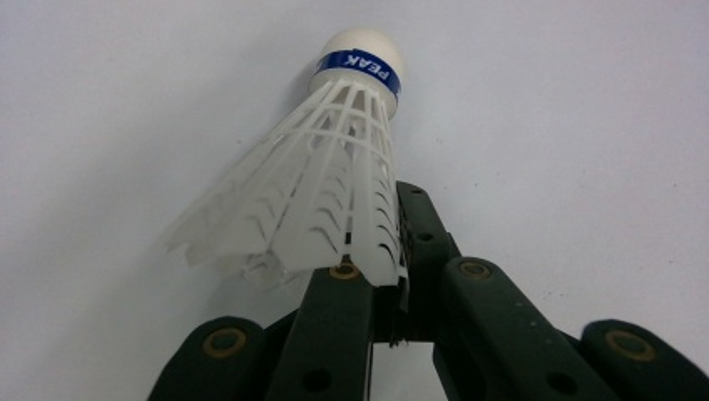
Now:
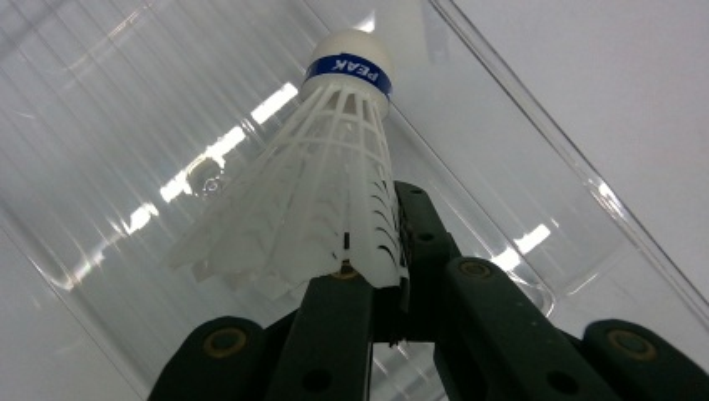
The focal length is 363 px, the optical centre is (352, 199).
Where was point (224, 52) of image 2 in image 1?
out of view
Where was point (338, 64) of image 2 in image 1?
moved
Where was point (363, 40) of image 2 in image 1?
moved
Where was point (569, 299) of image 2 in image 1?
out of view
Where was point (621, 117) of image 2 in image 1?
out of view
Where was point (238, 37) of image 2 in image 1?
out of view
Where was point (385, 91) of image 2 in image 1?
moved
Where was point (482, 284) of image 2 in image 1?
on the gripper
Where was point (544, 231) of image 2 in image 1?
out of view
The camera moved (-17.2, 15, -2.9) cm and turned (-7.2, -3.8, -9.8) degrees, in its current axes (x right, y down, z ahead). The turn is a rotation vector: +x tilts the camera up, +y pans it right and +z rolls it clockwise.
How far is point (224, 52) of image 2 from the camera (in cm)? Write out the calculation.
In image 1: out of view, so can't triangulate
Depth: about 14.4 cm
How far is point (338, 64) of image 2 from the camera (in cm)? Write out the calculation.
In image 1: it moved, so can't triangulate
Depth: about 9.8 cm
